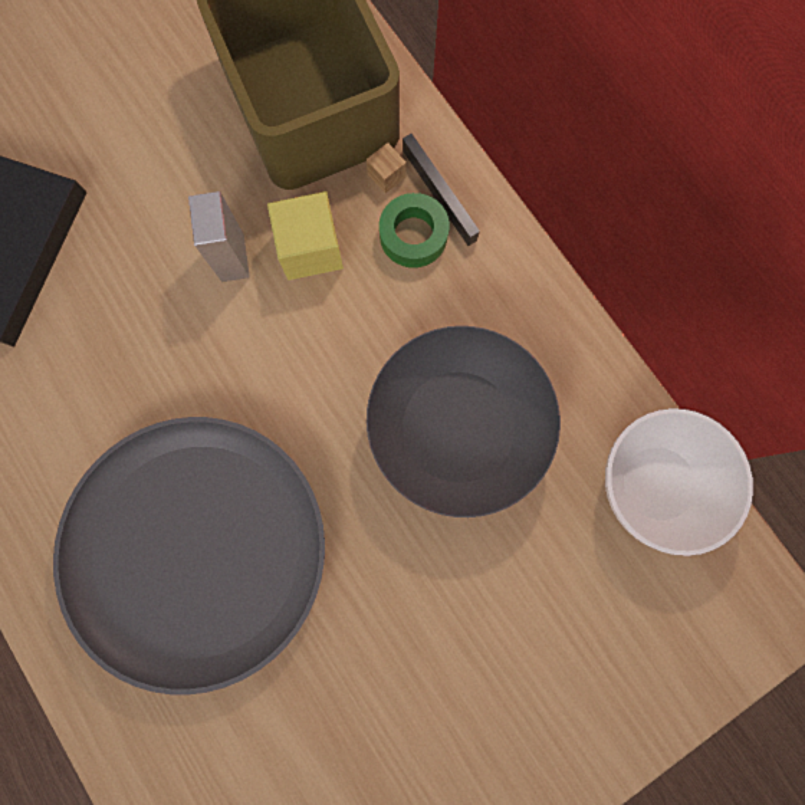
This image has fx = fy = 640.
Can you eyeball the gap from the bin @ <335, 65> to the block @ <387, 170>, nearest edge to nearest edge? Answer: 0.5cm
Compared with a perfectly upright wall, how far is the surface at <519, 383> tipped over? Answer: 48°
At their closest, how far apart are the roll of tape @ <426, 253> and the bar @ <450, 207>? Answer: 0.5cm
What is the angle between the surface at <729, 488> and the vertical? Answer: 26°
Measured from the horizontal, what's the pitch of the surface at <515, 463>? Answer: 36°
